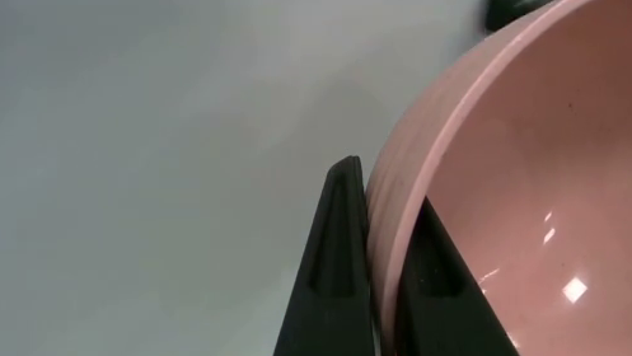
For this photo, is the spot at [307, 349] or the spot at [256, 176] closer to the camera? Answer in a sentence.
When the spot at [307, 349] and the spot at [256, 176] are compared by distance to the camera, the closer is the spot at [307, 349].
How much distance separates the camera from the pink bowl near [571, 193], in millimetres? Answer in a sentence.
Relative to the camera, the pink bowl near [571, 193] sits at a depth of 157mm.
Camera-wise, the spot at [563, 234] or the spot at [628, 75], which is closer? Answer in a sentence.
Of the spot at [563, 234] and the spot at [628, 75], nearest the camera position is the spot at [628, 75].
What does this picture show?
It shows a black gripper with its fingers around the rim of a shiny pink bowl, against a blurry grey surface.
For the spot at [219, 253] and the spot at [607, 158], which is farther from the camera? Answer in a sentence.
Looking at the spot at [219, 253] and the spot at [607, 158], the one further back is the spot at [219, 253].
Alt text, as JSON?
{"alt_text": "Close-up of black gripper fingers at the rim of a shiny pink bowl, above a plain grey surface"}
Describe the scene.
Two black gripper fingers are on either side of the rim of a glossy pink bowl, which fills much of the right side. Behind it is a plain, blurry grey surface, with a dark object partly visible at the top. Bright reflections shine on the inside of the bowl.
